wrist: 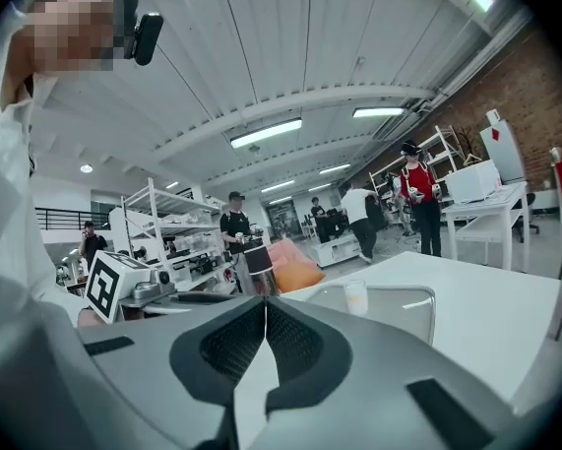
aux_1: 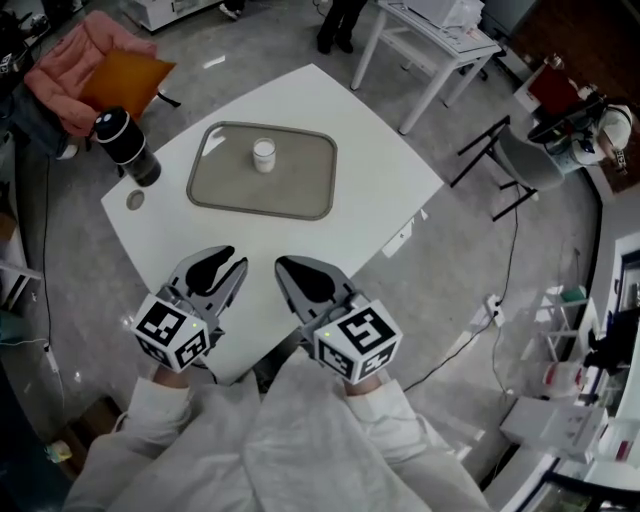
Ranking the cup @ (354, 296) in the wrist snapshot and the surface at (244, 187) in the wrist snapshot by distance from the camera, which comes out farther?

the surface at (244, 187) in the wrist snapshot

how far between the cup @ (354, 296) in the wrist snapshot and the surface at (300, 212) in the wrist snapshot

Roughly 4.77 m.

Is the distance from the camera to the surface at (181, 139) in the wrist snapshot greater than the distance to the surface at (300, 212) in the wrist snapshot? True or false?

false

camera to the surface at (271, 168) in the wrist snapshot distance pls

The surface at (271, 168) in the wrist snapshot sits about 4.27 m away.

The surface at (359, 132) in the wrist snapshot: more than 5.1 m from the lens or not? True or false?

false

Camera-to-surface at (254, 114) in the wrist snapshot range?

I'd estimate 1.84 m.

